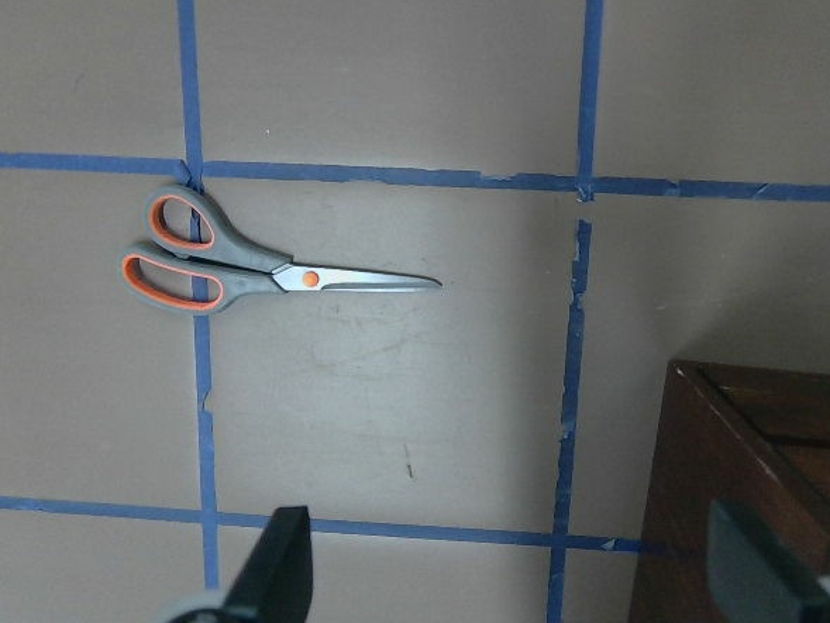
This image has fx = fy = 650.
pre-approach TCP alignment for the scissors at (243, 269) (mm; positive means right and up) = (-147, 41)
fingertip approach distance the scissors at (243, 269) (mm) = 260
